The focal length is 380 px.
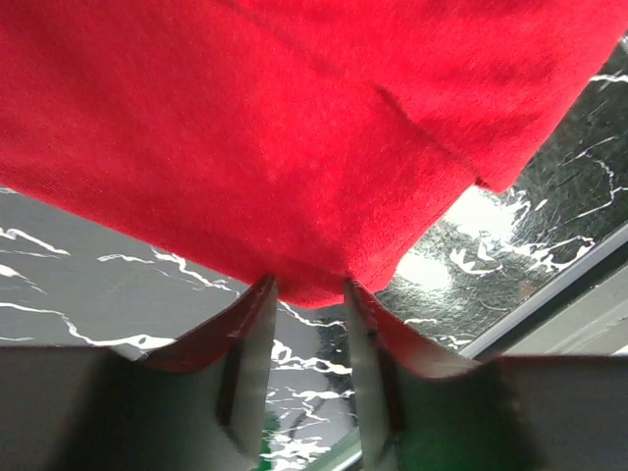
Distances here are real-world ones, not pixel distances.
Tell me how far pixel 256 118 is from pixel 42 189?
6.7 centimetres

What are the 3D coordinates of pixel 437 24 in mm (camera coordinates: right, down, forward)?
(32, -57, 101)

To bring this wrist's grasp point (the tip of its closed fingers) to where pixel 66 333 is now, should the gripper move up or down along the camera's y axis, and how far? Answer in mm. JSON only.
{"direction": "down", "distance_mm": 23}

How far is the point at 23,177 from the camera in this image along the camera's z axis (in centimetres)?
10.9

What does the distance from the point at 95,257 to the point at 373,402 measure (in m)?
0.116

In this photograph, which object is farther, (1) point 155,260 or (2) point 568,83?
(1) point 155,260

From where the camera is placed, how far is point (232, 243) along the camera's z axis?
13.7cm

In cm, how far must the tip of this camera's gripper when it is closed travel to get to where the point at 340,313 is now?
6.1

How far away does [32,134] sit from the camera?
4.00 inches

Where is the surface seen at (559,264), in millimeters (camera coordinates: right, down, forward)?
(141, 15, 219)

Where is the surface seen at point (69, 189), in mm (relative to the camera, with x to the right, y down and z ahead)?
(-74, -15, 114)

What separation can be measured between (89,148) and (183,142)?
0.026 meters

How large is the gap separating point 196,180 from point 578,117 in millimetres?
147

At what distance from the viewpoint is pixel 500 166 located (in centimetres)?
12.6

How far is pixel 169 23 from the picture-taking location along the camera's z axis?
94mm

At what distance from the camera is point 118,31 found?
0.304 ft

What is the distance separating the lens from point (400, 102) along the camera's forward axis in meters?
0.115

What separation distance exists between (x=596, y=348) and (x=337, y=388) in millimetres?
220

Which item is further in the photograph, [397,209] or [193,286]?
[193,286]

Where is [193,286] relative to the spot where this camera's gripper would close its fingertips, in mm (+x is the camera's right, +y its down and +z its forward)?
(-51, 1, 17)

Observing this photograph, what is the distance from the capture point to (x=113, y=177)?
114 millimetres

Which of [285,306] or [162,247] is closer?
[162,247]

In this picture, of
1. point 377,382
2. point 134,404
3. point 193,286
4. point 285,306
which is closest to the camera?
point 134,404

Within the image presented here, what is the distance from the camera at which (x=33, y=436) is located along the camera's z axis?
3.0 cm

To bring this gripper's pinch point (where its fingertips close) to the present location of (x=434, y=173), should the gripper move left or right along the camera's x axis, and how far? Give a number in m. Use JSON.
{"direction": "right", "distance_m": 0.041}

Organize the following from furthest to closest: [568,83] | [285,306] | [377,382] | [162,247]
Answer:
[285,306] > [162,247] > [568,83] > [377,382]

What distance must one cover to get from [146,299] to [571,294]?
0.255m
